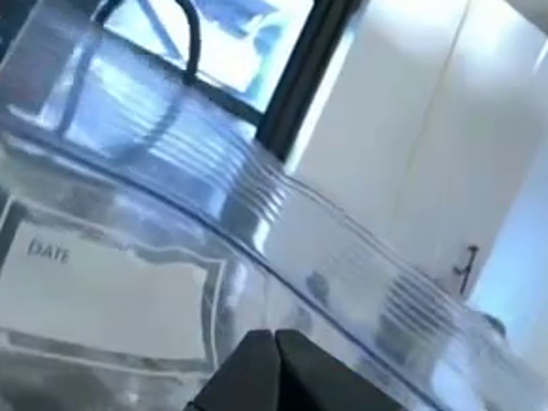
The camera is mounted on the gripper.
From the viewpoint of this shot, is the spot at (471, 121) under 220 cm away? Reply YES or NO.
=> NO.
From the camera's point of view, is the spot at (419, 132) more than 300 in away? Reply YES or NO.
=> NO.
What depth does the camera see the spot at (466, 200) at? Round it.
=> I'd say 354 cm.
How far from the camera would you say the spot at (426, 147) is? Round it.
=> Estimated at 341 cm.
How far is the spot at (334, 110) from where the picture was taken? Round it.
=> Maybe 325 cm.
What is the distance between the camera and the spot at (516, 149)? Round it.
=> I'd say 360 cm.
